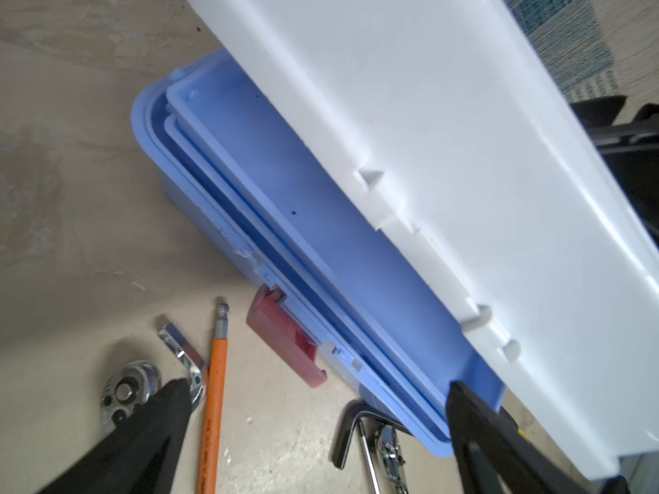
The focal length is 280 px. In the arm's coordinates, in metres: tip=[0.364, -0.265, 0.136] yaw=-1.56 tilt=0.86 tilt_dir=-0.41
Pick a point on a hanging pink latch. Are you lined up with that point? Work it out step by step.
Hanging pink latch: at (283, 338)
Where the gripper would land, going straight down: (240, 364)
Error right in the picture ≈ 0.007 m
Error up in the picture ≈ 0.017 m
Picture right, in the arm's axes = (cos(yaw), sin(yaw)) = (cos(-1.56), sin(-1.56)) = (0.011, -1.000)
Picture up, in the arm's axes = (-sin(yaw), cos(yaw)) = (1.000, 0.011)
Move = error right * picture right + error up * picture up = 0.007 * (0.011, -1.000) + 0.017 * (1.000, 0.011) = (0.017, -0.007) m
New position = tip + move = (0.364, -0.265) + (0.017, -0.007) = (0.381, -0.272) m
Length of the move = sqrt(0.017^2 + (-0.007)^2) = 0.018 m
Lined up (within 0.02 m)? 0.018 < 0.02, so yes
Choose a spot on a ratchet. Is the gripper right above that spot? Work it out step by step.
Ratchet: at (128, 394)
Where the gripper would land, going straight down: (240, 364)
Error right in the picture ≈ -0.063 m
Error up in the picture ≈ -0.009 m
Picture right, in the arm's axes = (cos(yaw), sin(yaw)) = (cos(-1.56), sin(-1.56)) = (0.011, -1.000)
Picture up, in the arm's axes = (-sin(yaw), cos(yaw)) = (1.000, 0.011)
Move = error right * picture right + error up * picture up = -0.063 * (0.011, -1.000) + (-0.009) * (1.000, 0.011) = (-0.010, 0.063) m
New position = tip + move = (0.364, -0.265) + (-0.010, 0.063) = (0.354, -0.202) m
Length of the move = sqrt((-0.010)^2 + 0.063^2) = 0.064 m
Lined up (within 0.02 m)? 0.064 >= 0.02, so no
